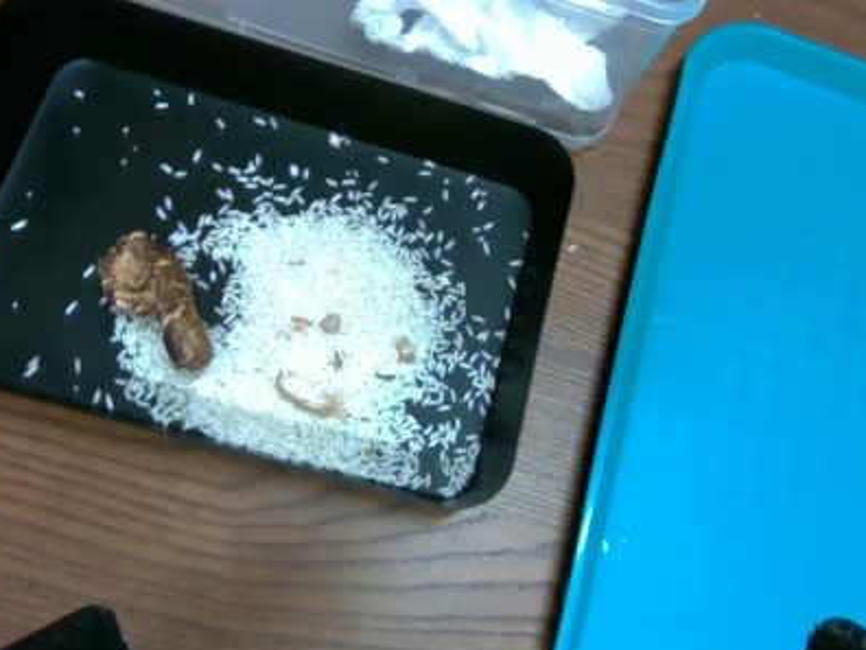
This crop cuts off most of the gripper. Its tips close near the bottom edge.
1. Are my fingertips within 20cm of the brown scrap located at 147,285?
no
